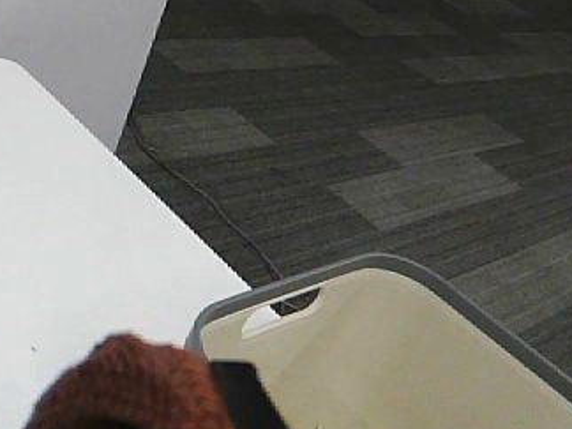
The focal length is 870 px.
Input: How far off is the point at (x=444, y=339) from whoever took this picture? Use feet. Leave out the unit.
Output: 2.2
Input: What's the camera depth reading for the point at (x=66, y=331)? Use feet. Leave out the unit.
Output: 2.5
Input: How far away from the viewer does the point at (x=152, y=320) sit? Use feet. Leave out the unit.
Output: 2.7
Input: Which is farther out, the point at (x=256, y=16) or the point at (x=507, y=240)?
Output: point at (x=256, y=16)
Input: Distance of the point at (x=202, y=163) from the lens? Use feet. Leave out the unit.
Output: 9.2
Input: From where this photo was taken, how far away is the point at (x=556, y=353)? Use feet. Leave out the unit.
Output: 8.8
